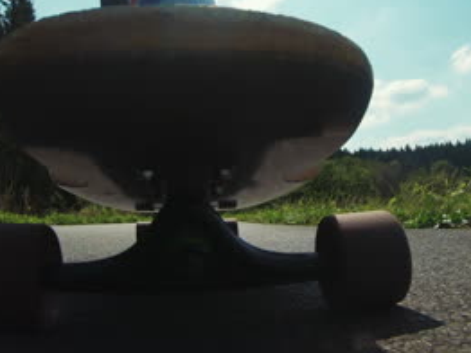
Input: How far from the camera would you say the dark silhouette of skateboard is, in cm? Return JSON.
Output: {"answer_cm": 48.8}
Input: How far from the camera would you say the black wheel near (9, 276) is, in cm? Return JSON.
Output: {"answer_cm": 49.4}
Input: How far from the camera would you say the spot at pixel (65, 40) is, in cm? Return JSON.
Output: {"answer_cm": 42.6}
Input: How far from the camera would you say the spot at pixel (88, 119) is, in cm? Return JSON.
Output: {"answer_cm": 44.6}
